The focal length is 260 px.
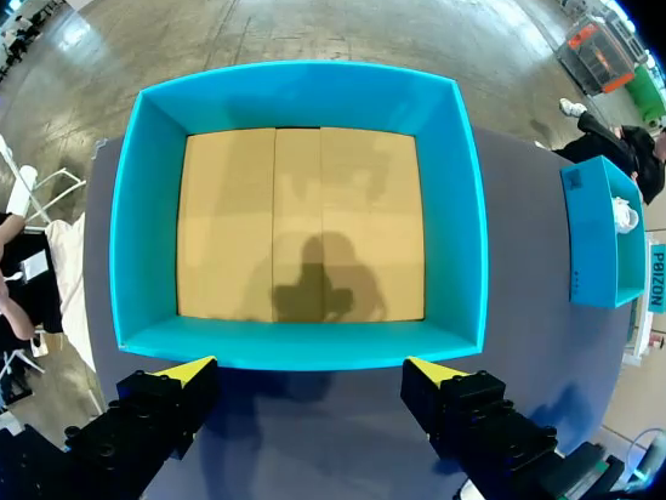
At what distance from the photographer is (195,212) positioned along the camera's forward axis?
327 millimetres

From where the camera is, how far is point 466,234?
245 mm

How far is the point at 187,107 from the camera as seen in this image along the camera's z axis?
0.847ft

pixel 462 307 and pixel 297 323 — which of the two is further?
pixel 297 323

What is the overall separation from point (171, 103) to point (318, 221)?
0.258m

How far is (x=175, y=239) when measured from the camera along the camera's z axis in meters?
0.319

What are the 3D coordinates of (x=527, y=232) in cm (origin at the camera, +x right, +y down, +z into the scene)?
(36.5, -3.8, 37.9)

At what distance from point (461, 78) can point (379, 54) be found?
1.803ft

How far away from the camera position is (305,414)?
1.076 feet

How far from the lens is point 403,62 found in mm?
1200

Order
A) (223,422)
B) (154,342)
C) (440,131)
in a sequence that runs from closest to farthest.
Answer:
(154,342), (440,131), (223,422)

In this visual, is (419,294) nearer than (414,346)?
No

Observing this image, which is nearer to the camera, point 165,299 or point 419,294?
point 165,299

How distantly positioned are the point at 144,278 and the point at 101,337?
240 millimetres

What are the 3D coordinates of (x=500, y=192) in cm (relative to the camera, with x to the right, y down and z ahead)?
(29.8, -10.5, 37.7)

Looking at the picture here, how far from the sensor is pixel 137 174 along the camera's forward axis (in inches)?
8.64

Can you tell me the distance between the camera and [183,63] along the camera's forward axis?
3.621 feet

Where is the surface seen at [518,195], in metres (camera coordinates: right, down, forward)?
(0.349, -0.105, 0.381)

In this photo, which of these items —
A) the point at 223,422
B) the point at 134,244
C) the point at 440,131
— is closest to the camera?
the point at 134,244

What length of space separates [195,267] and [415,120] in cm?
37.4

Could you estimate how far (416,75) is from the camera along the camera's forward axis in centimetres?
22.6

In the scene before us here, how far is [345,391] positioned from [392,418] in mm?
100

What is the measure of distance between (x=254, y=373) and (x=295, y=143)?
336mm
